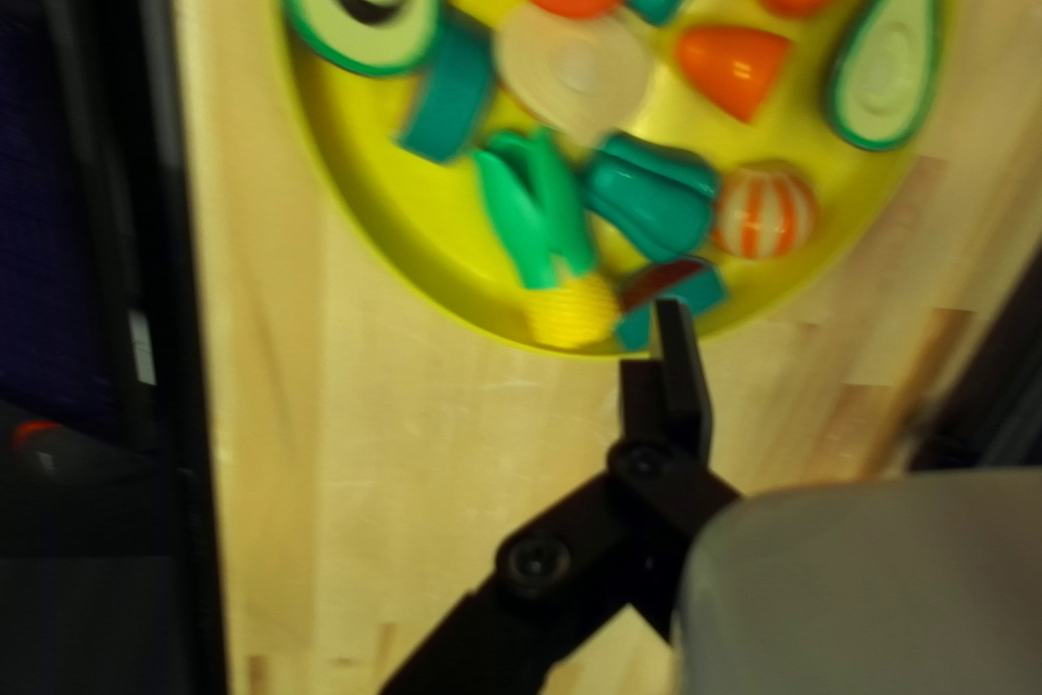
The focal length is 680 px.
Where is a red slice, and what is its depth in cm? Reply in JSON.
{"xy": [730, 56], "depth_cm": 24.7}
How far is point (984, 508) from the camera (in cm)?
7.4
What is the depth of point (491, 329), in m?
0.281
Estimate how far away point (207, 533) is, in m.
0.329
